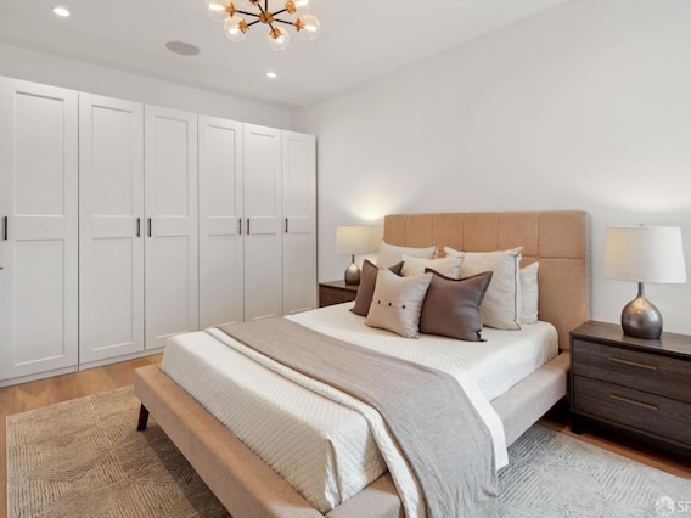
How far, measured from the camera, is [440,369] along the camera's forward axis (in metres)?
1.75

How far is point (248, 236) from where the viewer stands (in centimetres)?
423

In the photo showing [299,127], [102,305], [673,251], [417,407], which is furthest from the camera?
[299,127]

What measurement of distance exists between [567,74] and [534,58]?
0.28 m

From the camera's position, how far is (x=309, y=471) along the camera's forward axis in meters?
1.22

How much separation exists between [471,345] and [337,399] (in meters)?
0.96

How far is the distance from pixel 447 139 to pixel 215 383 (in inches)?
105

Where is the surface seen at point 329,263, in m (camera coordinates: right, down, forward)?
(-0.20, 0.05, 4.70)

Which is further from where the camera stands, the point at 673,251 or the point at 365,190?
the point at 365,190

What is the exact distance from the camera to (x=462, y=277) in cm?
259

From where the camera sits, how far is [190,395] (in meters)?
1.91

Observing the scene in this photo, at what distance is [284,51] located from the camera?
11.0ft

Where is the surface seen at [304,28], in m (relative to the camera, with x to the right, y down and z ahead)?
(-0.24, -1.35, 2.28)

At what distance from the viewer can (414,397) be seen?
1494 millimetres

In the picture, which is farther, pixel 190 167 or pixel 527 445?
pixel 190 167

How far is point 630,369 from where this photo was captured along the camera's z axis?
2.00 meters

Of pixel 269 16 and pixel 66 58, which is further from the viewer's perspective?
pixel 66 58

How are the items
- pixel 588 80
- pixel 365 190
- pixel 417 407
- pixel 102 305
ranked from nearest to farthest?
pixel 417 407, pixel 588 80, pixel 102 305, pixel 365 190

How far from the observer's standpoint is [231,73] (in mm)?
3818

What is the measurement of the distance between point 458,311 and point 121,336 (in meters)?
2.93

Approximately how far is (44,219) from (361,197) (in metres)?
2.77

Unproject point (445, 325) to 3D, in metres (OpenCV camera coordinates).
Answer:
(0.57, 0.38, 2.21)

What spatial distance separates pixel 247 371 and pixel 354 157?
2.98 metres
